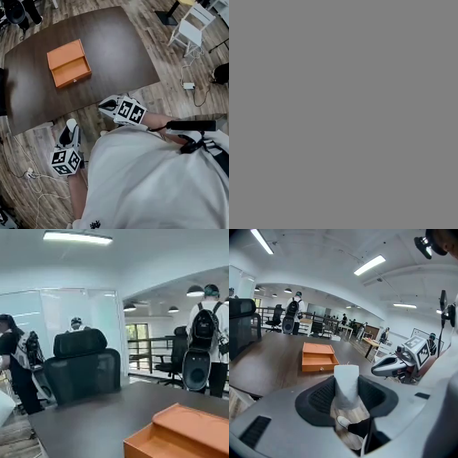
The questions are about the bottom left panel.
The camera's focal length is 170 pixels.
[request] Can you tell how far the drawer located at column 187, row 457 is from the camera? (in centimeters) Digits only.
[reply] 38.5
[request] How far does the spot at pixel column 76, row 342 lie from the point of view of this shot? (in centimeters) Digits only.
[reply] 110.3
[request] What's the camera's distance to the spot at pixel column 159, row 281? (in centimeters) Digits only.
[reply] 395.1
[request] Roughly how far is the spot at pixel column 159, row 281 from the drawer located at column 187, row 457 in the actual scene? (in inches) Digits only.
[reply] 157.4
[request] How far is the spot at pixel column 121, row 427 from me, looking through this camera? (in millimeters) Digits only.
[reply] 583
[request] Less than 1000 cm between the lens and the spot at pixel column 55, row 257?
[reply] Yes
